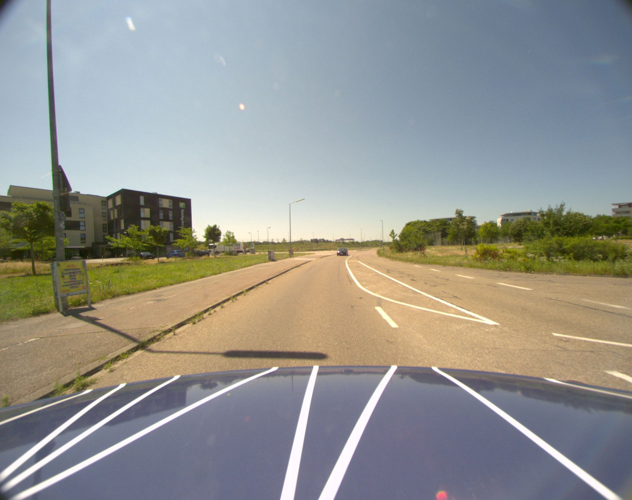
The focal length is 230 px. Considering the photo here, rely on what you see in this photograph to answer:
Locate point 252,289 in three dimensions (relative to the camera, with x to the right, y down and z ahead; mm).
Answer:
(-2476, 1561, 9028)

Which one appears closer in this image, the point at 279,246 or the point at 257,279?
the point at 257,279

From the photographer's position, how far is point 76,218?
179ft

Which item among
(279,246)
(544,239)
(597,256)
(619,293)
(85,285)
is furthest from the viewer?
(279,246)

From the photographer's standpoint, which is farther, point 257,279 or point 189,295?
point 257,279

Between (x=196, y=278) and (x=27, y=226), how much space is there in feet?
54.3

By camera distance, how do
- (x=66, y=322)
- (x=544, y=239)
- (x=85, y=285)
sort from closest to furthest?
1. (x=66, y=322)
2. (x=85, y=285)
3. (x=544, y=239)

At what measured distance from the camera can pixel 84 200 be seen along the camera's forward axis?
57858 millimetres

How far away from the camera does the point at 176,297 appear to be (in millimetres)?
7952

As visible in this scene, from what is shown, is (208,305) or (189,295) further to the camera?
(189,295)

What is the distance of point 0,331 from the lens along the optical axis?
484 centimetres

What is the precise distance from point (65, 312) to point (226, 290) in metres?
4.26

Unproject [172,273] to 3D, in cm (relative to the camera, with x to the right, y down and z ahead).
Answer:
(-922, 153, 1485)

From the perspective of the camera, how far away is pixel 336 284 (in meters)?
11.0

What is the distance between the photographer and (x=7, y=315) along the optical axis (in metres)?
5.54

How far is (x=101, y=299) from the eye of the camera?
715 cm

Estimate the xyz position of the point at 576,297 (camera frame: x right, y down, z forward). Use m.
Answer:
(8.58, 1.57, 7.60)

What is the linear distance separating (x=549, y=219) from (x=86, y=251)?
295ft

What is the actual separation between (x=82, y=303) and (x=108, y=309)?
2.21ft

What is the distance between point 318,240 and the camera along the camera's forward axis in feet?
198

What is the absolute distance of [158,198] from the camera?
59.8m

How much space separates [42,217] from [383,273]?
24.6 m

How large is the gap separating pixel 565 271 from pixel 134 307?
63.4 ft
